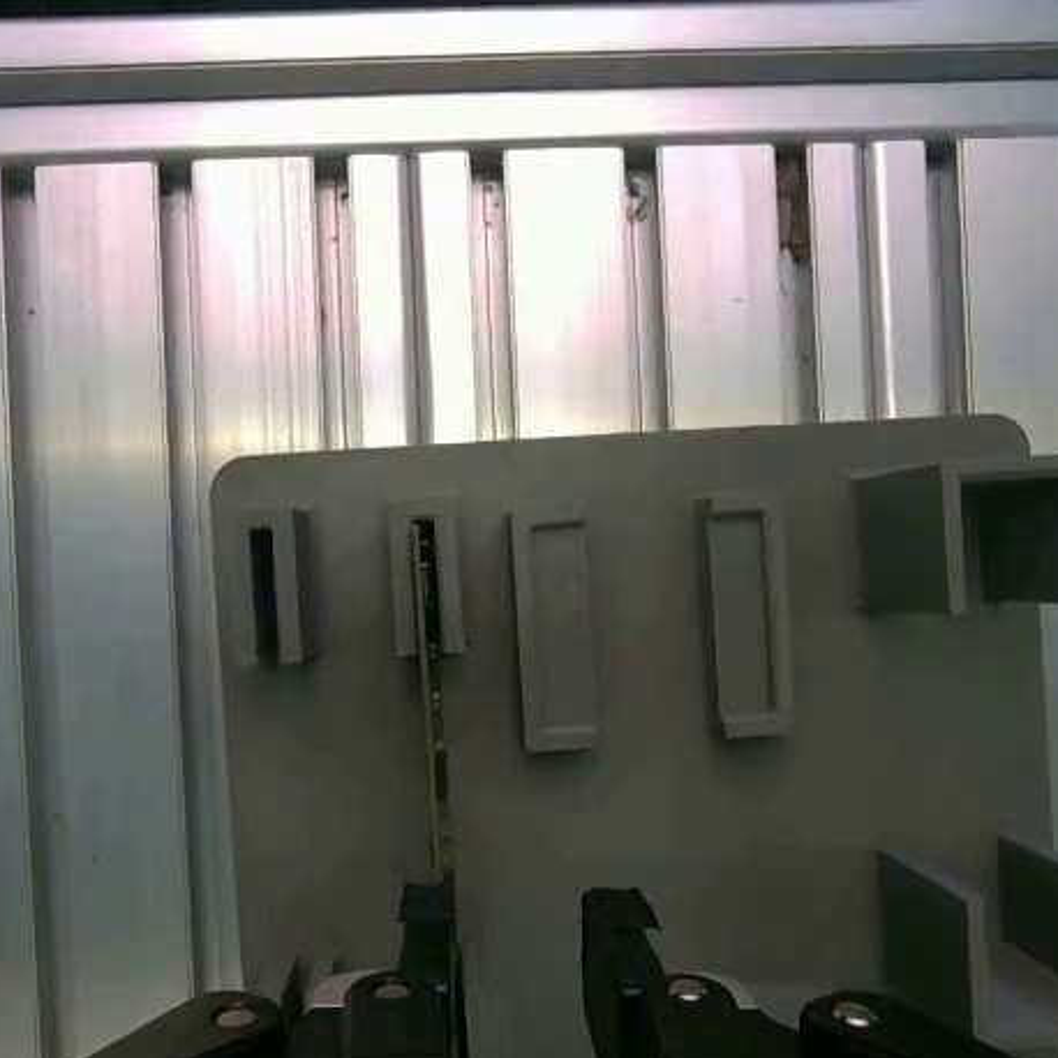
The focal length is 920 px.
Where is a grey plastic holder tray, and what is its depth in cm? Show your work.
Location: (742, 668)
Endpoints: (235, 791), (1044, 746)
Apparent span = √((1044 − 235)² + (791 − 746)²) = 810 px
Actual span ≈ 20.4 cm
Distance = focal length × actual span ÷ apparent span = 920 × 20.4 ÷ 810 = 23.2 cm
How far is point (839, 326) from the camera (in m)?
0.237
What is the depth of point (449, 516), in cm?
20.5
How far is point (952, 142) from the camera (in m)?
0.239
